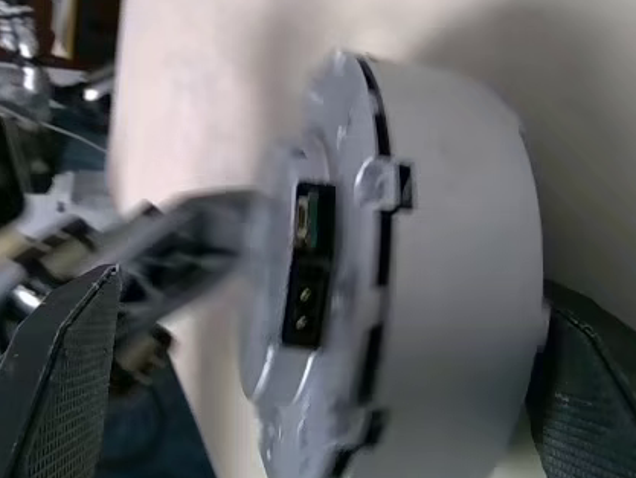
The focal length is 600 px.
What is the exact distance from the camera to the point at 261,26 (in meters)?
0.228

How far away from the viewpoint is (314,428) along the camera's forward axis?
8.6 centimetres

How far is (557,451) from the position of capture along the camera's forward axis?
0.085 metres

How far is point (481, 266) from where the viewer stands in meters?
0.083

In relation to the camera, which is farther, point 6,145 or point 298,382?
point 6,145

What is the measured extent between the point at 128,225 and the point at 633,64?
139 millimetres

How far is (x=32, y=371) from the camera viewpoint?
69 mm

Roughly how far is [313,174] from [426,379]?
33 millimetres

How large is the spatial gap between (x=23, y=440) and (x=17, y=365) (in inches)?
0.47

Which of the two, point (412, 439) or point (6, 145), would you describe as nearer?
point (412, 439)

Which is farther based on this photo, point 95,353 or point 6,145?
point 6,145

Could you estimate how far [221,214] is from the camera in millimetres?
165

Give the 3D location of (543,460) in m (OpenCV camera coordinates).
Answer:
(0.031, 0.030, 0.089)

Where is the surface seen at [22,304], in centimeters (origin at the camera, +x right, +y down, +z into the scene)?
(-8.4, 1.9, 16.3)

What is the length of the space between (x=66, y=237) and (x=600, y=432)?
152mm

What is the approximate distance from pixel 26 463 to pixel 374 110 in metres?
0.060

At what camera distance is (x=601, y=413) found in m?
0.077

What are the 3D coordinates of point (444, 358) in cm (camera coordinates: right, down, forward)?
(1.6, 1.6, 8.4)

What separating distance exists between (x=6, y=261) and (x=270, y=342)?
0.116m

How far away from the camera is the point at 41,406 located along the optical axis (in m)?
0.065

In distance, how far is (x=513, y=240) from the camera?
3.33 inches
